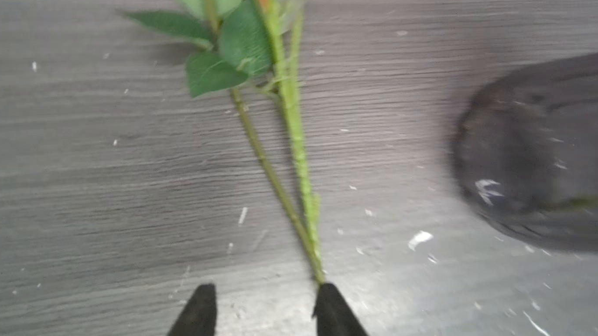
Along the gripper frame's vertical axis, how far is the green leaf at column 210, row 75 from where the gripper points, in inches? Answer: 1.9in up
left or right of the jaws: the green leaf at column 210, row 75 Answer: Left
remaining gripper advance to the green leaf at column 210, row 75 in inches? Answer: 3.2in
